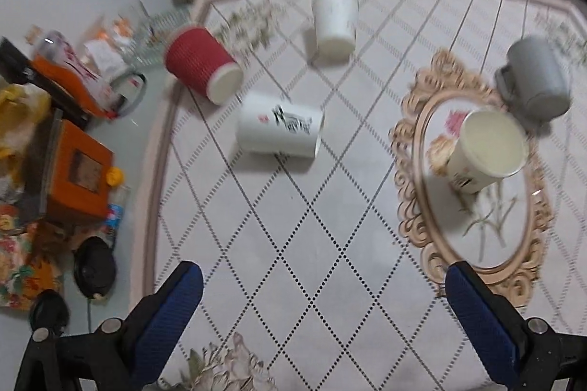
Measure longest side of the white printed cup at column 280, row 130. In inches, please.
Around 3.5 in, longest side.
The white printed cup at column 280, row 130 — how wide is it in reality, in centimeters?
The white printed cup at column 280, row 130: about 6.2 cm.
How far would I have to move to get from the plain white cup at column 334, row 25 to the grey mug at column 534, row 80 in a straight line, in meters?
My estimate is 0.282 m.
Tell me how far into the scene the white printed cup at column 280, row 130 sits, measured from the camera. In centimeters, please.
It's roughly 30.6 cm from the lens.
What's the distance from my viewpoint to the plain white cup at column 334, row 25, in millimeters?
It's roughly 360 mm from the lens.
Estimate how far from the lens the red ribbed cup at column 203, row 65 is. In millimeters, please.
It's roughly 345 mm from the lens.
